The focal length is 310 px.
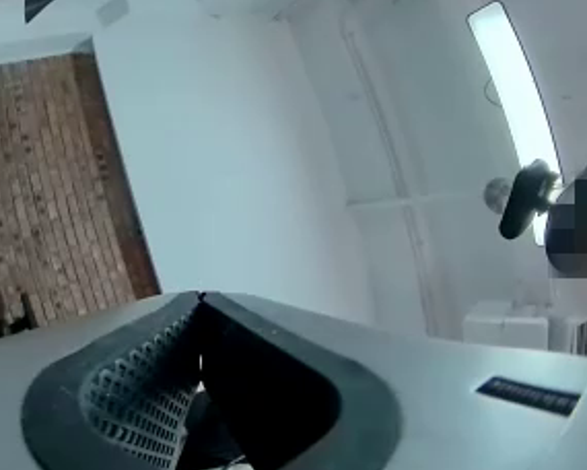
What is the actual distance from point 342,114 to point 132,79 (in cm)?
154.6

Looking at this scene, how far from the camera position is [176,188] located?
1.62 meters

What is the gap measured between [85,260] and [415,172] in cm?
216.4

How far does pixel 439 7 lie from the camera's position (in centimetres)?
158.1

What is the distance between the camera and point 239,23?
188.1cm

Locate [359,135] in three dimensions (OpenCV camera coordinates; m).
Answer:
(0.508, -0.708, 2.267)

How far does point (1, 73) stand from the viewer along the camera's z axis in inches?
39.78

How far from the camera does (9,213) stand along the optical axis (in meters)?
1.15

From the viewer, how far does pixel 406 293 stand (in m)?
2.54

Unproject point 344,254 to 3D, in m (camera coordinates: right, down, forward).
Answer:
(0.395, 0.154, 2.528)

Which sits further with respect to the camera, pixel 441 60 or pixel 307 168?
pixel 307 168

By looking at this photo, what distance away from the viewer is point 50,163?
4.163 ft

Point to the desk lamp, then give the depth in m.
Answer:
(40, 5), 0.747 m

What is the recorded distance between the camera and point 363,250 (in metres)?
2.67

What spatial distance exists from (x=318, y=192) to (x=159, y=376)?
228.5 centimetres

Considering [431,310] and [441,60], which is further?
[431,310]

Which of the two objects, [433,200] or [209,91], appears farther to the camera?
[433,200]

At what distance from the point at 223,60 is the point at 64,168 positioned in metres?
1.24
